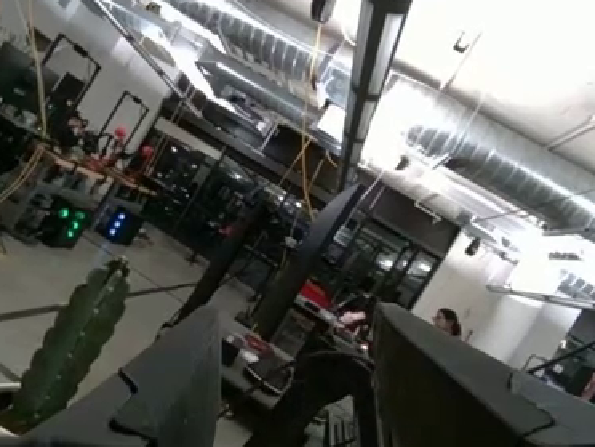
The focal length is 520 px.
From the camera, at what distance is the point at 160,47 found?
555.9cm

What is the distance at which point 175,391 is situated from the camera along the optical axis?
67 millimetres

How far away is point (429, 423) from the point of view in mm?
82

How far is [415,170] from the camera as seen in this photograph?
5.44 meters

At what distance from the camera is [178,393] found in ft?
0.22

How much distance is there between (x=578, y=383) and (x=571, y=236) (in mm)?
1323

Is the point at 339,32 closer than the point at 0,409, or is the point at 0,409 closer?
the point at 0,409

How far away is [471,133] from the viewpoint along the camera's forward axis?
439.0 cm

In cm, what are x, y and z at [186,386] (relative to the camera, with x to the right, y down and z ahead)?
(-1.6, 2.3, 7.1)

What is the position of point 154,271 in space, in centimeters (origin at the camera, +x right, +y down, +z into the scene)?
(-155.9, 52.2, 548.1)

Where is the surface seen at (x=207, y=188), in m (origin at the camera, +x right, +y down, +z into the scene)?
(-1.016, -0.388, 5.699)

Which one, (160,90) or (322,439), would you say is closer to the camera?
(322,439)

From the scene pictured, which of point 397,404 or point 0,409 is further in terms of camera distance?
point 0,409

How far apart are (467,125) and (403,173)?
120.1 centimetres

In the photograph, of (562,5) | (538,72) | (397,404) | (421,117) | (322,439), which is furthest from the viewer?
(421,117)

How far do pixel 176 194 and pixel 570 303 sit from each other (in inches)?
161.74

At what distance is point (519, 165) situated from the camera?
4339 mm

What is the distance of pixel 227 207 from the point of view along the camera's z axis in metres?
5.72

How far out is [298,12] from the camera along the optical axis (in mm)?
4611

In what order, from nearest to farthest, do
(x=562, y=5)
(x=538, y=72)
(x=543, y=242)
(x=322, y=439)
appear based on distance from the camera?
(x=322, y=439), (x=562, y=5), (x=538, y=72), (x=543, y=242)

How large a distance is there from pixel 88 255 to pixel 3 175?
117.0cm

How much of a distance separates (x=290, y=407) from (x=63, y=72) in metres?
5.14

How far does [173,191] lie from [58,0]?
7.701ft
